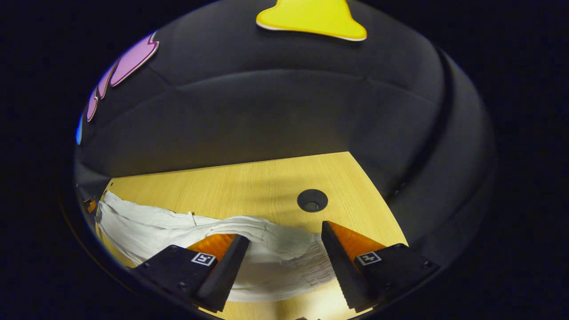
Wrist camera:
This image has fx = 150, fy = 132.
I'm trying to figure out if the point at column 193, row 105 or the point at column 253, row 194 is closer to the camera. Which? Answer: The point at column 193, row 105.
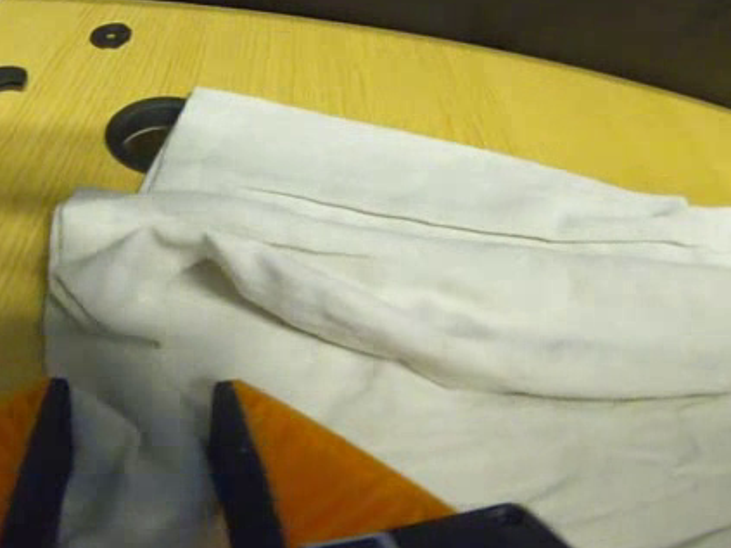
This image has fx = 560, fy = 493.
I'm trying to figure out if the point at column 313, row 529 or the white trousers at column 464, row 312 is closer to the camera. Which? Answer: The point at column 313, row 529.
